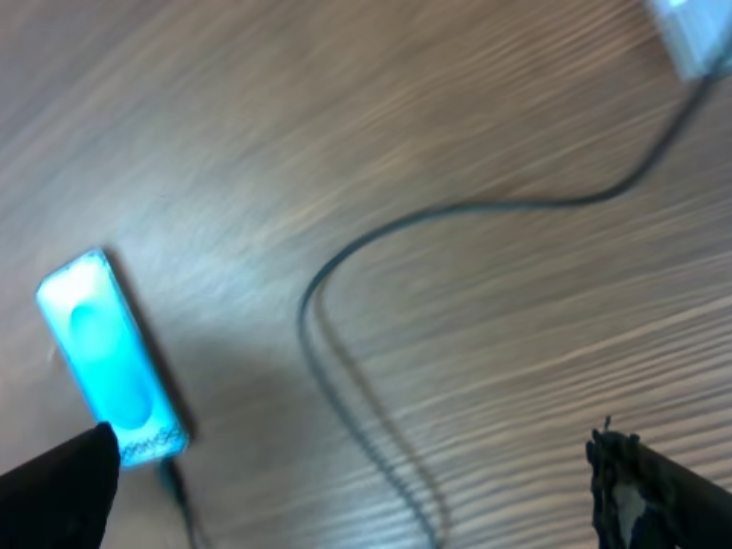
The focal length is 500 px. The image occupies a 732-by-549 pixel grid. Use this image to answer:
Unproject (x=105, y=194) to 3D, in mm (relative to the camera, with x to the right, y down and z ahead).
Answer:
(-170, -52, 319)

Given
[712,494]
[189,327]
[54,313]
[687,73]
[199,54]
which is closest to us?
[712,494]

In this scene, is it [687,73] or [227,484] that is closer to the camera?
[687,73]

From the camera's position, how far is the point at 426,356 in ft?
0.899

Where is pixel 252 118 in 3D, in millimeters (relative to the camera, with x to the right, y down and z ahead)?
(-65, -89, 279)

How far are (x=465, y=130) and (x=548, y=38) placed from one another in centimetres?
5.4

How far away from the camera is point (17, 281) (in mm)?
356

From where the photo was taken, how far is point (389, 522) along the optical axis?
30.0 centimetres

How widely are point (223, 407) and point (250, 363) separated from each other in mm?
40

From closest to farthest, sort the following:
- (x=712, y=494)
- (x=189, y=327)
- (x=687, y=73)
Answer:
(x=712, y=494) < (x=687, y=73) < (x=189, y=327)

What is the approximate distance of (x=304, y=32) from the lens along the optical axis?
262 millimetres

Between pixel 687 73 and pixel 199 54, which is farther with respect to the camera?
pixel 199 54

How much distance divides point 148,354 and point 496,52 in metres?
0.280

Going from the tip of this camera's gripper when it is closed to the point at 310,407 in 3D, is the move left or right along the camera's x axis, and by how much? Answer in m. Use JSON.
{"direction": "left", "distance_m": 0.032}

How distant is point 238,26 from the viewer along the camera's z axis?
0.892ft

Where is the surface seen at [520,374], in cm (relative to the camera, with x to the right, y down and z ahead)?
(8.1, 5.2, 26.1)

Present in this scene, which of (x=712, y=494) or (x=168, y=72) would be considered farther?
(x=168, y=72)

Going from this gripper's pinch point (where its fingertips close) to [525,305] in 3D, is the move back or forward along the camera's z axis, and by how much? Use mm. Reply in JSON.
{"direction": "forward", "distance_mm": 159}

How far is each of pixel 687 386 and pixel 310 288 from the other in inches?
7.79

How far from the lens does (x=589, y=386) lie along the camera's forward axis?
25.2 cm

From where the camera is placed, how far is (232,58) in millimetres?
277

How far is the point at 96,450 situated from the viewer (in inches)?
3.39

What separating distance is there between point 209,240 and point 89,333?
0.117 m

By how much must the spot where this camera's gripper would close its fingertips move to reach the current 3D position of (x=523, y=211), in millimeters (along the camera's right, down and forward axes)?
(80, -66, 151)

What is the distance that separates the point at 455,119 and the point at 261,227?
0.408 ft

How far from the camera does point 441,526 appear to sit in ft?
0.952

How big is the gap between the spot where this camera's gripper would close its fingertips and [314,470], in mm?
233
